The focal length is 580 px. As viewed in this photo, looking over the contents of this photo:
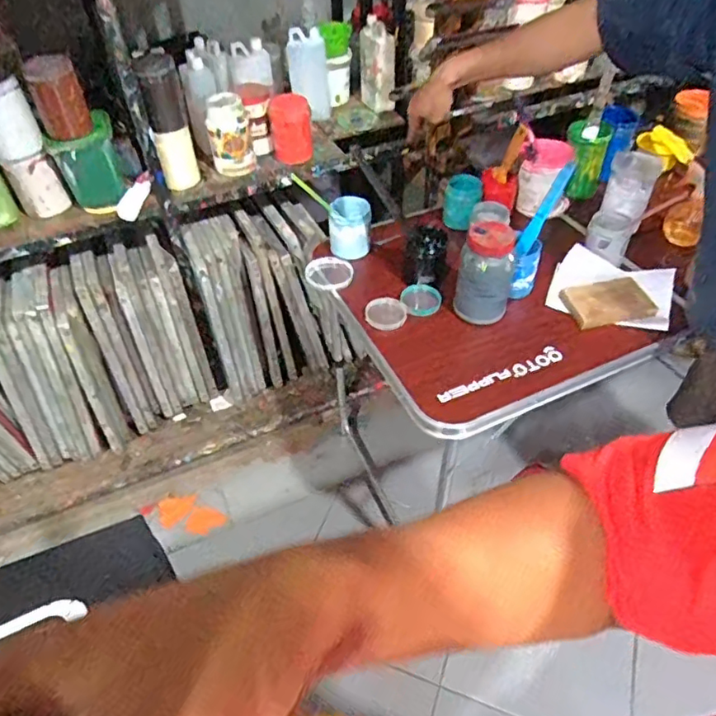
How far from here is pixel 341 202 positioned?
3.949ft

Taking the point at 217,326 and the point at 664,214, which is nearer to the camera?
the point at 664,214

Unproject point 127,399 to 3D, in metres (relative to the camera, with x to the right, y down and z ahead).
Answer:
(-0.617, 0.111, 1.550)

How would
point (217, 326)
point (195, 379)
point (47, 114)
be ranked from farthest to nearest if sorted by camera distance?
1. point (195, 379)
2. point (217, 326)
3. point (47, 114)

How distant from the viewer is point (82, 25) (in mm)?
1037

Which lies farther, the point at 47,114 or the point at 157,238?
the point at 157,238

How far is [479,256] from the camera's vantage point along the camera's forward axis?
1013mm

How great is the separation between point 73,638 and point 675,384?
175.4 centimetres

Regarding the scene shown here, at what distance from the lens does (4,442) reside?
4.747 ft

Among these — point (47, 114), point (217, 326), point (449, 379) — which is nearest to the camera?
point (449, 379)

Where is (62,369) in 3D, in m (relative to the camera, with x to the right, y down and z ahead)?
(-0.692, 0.026, 1.356)

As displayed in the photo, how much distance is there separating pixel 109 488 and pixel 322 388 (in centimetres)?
64.3

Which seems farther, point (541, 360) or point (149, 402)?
point (149, 402)

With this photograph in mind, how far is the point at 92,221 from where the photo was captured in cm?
127.0

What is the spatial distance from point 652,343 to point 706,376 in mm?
104

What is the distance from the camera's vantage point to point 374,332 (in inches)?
42.59

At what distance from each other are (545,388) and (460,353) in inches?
6.31

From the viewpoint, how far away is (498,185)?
1273mm

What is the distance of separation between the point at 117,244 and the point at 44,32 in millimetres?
445

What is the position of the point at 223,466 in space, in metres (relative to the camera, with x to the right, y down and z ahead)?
(-0.385, 0.309, 1.653)

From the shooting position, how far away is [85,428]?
1.487 m

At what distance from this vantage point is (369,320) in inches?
43.30

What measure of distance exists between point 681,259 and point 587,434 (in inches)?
24.31
